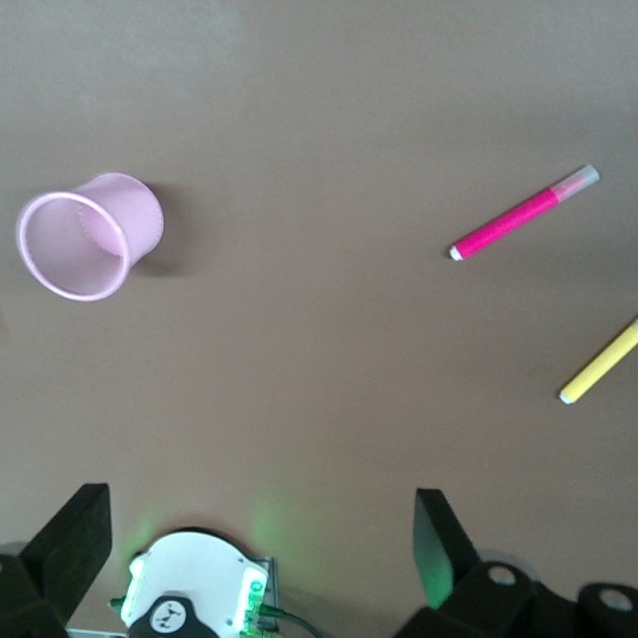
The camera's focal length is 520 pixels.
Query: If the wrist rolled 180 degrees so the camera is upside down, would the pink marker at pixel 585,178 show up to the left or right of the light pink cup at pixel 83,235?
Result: left
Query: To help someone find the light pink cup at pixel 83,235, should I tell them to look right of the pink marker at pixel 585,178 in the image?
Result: no
